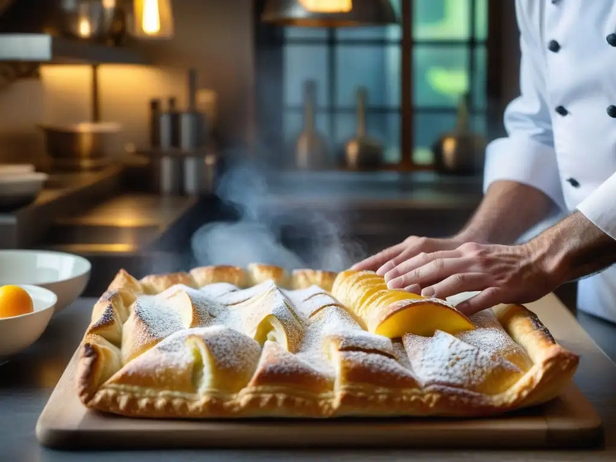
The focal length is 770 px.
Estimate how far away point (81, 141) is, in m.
3.717
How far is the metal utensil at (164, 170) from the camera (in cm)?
417.6
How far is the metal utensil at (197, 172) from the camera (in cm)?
414.8
